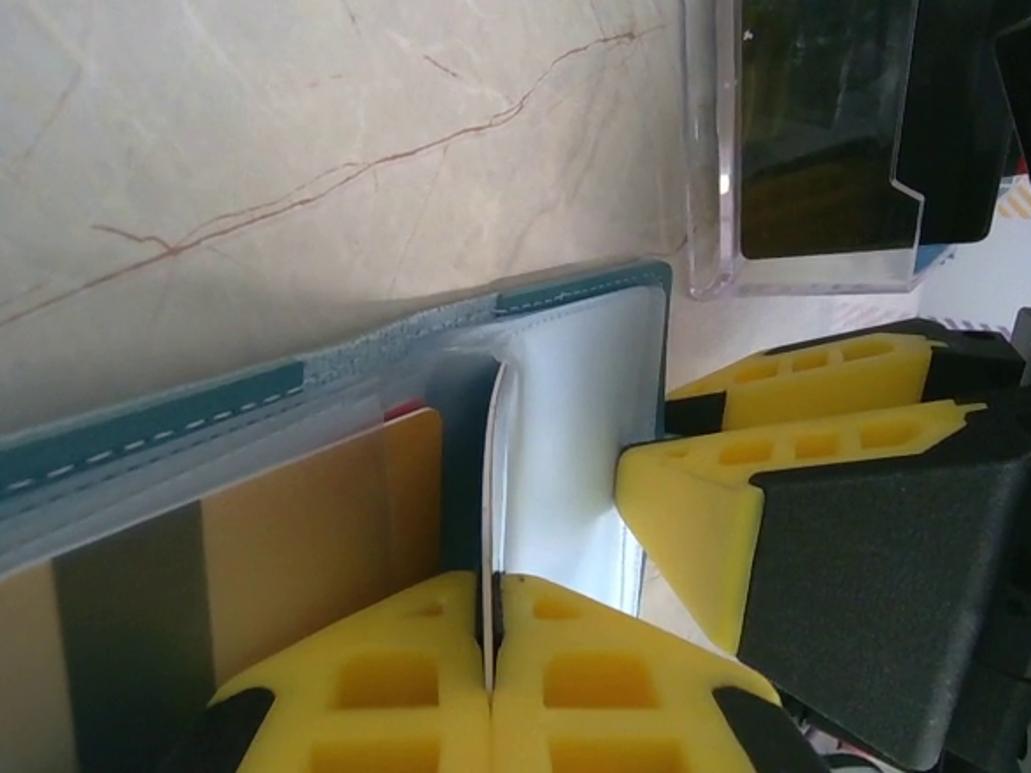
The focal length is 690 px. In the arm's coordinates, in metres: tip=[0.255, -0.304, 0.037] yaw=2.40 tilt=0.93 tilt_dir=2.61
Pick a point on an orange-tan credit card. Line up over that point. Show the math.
Orange-tan credit card: at (288, 537)
Going straight down, the gripper lands at: (410, 575)
Gap right in the picture ≈ -0.018 m
Gap up in the picture ≈ 0.014 m
Picture right, in the arm's axes = (cos(yaw), sin(yaw)) = (cos(2.40), sin(2.40)) = (-0.737, 0.675)
Picture up, in the arm's axes = (-sin(yaw), cos(yaw)) = (-0.675, -0.737)
Move = gap right × picture right + gap up × picture up = -0.018 × (-0.737, 0.675) + 0.014 × (-0.675, -0.737) = (0.004, -0.022) m
Goal = tip + move = (0.255, -0.304) + (0.004, -0.022) = (0.259, -0.326) m
Distance to move = √(0.004² + (-0.022)²) = 0.022 m
Already lined up (within 0.02 m)? 0.022 ≥ 0.02, so no
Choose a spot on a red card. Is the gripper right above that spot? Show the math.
Red card: at (405, 407)
Going straight down, the gripper lands at: (410, 575)
Gap right in the picture ≈ 0.003 m
Gap up in the picture ≈ 0.025 m
Picture right, in the arm's axes = (cos(yaw), sin(yaw)) = (cos(2.40), sin(2.40)) = (-0.737, 0.675)
Picture up, in the arm's axes = (-sin(yaw), cos(yaw)) = (-0.675, -0.737)
Move = gap right × picture right + gap up × picture up = 0.003 × (-0.737, 0.675) + 0.025 × (-0.675, -0.737) = (-0.019, -0.016) m
Goal = tip + move = (0.255, -0.304) + (-0.019, -0.016) = (0.236, -0.320) m
Distance to move = √((-0.019)² + (-0.016)²) = 0.025 m
Lined up (within 0.02 m)? 0.025 ≥ 0.02, so no
